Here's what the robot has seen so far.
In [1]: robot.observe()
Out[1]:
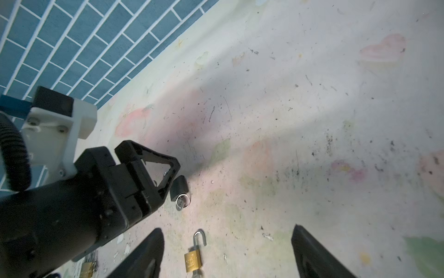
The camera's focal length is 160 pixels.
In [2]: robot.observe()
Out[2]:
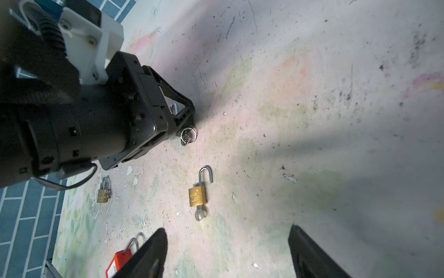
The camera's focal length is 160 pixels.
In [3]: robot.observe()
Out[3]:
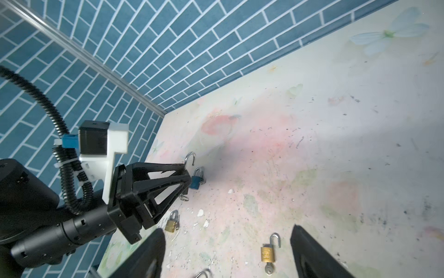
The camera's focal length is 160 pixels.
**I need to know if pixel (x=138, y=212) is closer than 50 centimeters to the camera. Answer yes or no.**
yes

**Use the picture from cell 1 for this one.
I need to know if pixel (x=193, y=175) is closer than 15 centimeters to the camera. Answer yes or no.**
no

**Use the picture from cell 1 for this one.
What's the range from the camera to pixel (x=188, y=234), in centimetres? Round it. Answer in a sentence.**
The depth at pixel (x=188, y=234) is 23 centimeters.

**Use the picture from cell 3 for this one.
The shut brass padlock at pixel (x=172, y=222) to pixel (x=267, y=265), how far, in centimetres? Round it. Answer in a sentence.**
The vector from the shut brass padlock at pixel (x=172, y=222) to pixel (x=267, y=265) has a length of 29 centimeters.

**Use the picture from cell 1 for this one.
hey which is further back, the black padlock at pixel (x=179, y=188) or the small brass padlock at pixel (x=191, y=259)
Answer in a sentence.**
Looking at the black padlock at pixel (x=179, y=188) and the small brass padlock at pixel (x=191, y=259), the one further back is the black padlock.

